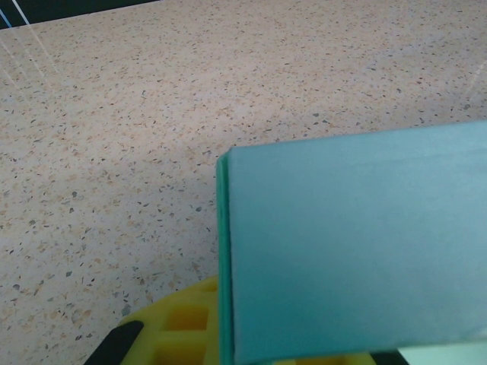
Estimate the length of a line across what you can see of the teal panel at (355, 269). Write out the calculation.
True size ≈ 4.0 cm
Edge pixels: (342, 136), (364, 350)
Apparent size = √((364 − 342)² + (350 − 136)²) = 215 px
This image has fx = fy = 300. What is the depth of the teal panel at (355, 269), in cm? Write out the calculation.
Depth = focal length × true size / apparent size = 300 × 4.0 / 215 = 5.6 cm
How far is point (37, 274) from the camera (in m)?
0.15
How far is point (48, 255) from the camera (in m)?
0.16
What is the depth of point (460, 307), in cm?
5.0
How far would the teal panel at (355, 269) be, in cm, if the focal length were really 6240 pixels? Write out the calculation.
Depth = focal length × true size / apparent size = 6240 × 4.0 / 215 = 116.1 cm
